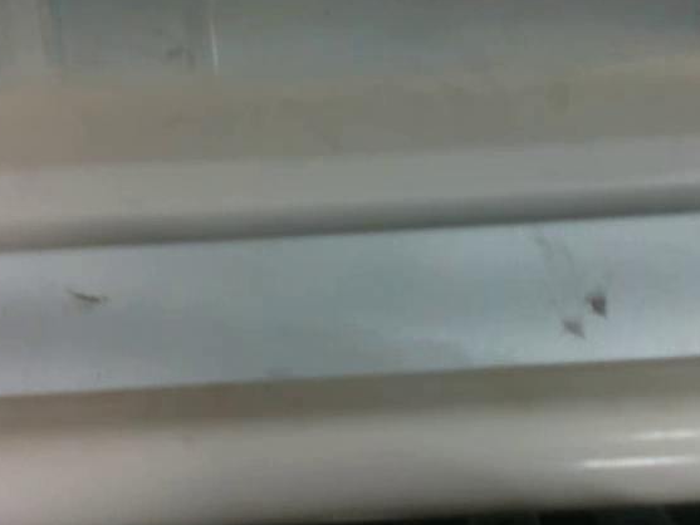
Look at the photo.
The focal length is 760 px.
Depth comparison between pixel x=494, y=325 and pixel x=567, y=47: which is farther? Tell me briefly. Pixel x=567, y=47 is deeper.
How far away does pixel x=377, y=48 sit from the point where this was shot? Roughly is fine. Tell me briefly. Close to 28 cm.
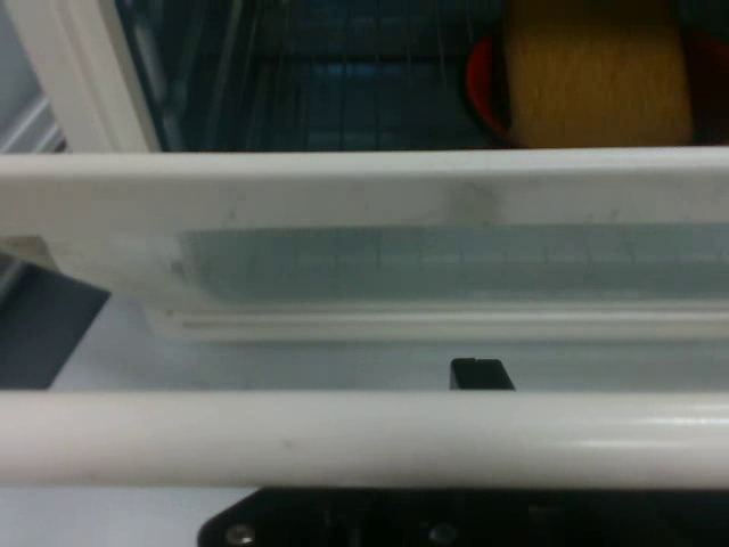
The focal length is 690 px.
How far away does pixel x=678, y=68 sit from the point where this was shot? Roughly is fine. Tell me briefly. Close to 39 cm.
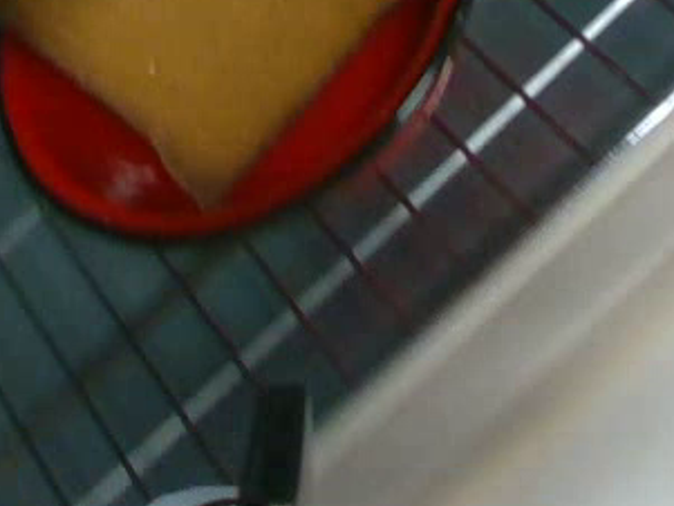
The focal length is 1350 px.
How far away does pixel x=583, y=370 sit from the point where this was shot? Roughly is fine. Tell me briefly. Close to 41 cm.
